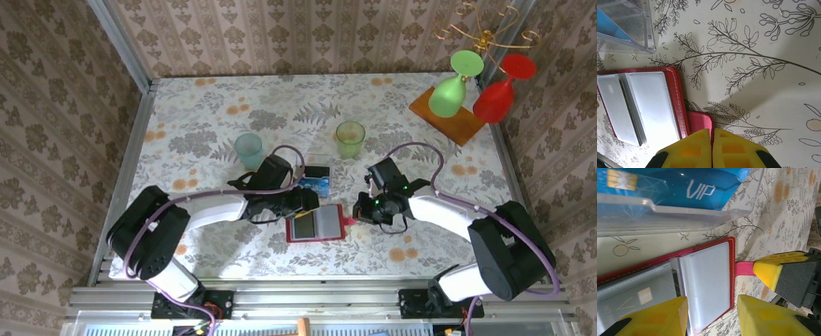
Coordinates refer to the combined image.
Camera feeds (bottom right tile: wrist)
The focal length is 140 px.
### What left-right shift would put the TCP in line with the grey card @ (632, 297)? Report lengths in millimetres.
Something like 53 mm to the left.

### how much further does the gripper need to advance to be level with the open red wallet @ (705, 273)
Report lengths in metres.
Something like 0.048 m.

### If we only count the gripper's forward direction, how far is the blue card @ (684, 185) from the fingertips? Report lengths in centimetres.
About 1.7 cm.

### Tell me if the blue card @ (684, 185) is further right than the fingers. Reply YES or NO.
NO.

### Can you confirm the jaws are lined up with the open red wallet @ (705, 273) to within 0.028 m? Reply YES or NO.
YES.

